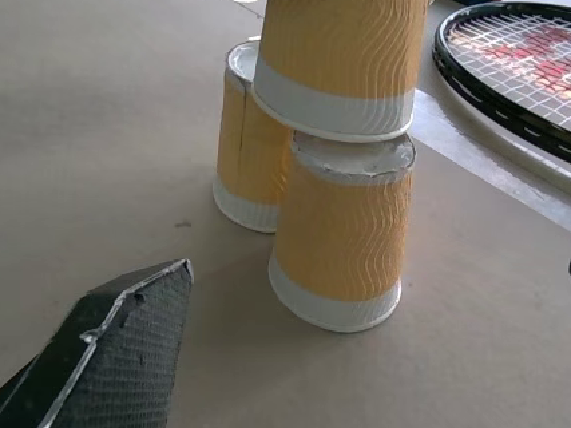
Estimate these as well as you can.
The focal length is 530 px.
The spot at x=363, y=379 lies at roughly 223 millimetres from the camera.
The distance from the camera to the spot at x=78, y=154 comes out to 343 millimetres.
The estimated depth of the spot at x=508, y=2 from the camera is 534 millimetres.
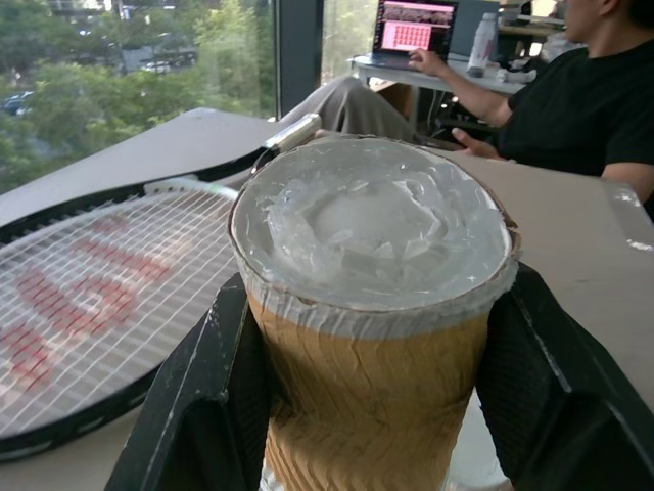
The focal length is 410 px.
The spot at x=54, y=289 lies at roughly 340 millimetres from the camera.
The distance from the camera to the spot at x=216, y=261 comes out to 379 millimetres.
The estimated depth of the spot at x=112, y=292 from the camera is 340 millimetres.
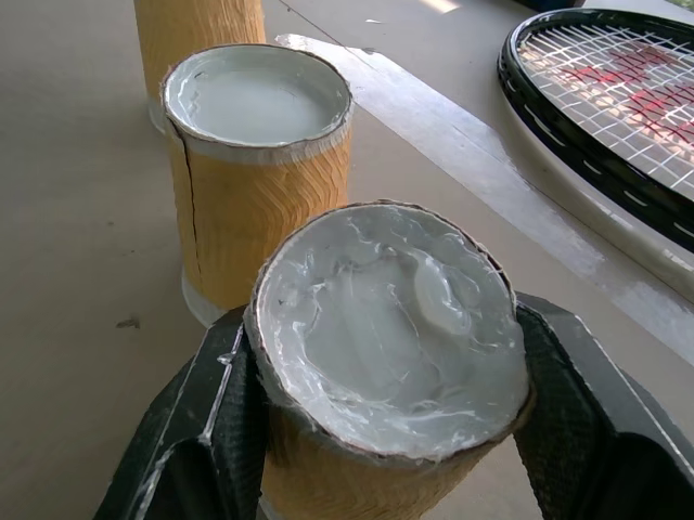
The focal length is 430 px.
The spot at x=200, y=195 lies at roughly 113 millimetres from the camera.
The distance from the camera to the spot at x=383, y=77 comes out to 283 millimetres.
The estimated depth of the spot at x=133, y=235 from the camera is 183 millimetres.
